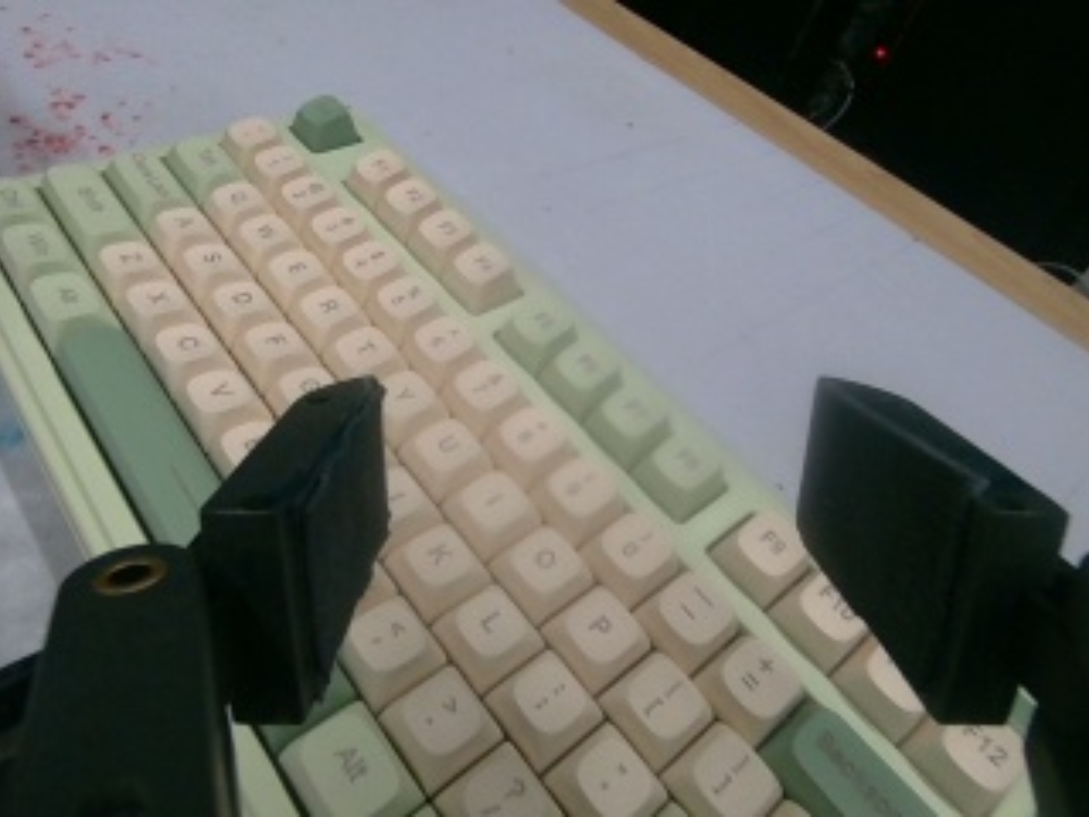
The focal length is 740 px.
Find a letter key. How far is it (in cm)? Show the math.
Location: (498, 512)
Edges: (470, 482), (512, 540)
Size in the image = √((512 - 470)² + (540 - 482)²) = 72 px
Real size ≈ 1.7 cm
Depth = focal length · real size / size in the image = 740 · 1.7 / 72 = 17.5 cm
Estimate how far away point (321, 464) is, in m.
0.078
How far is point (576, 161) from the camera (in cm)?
35.3
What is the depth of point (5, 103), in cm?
28.7
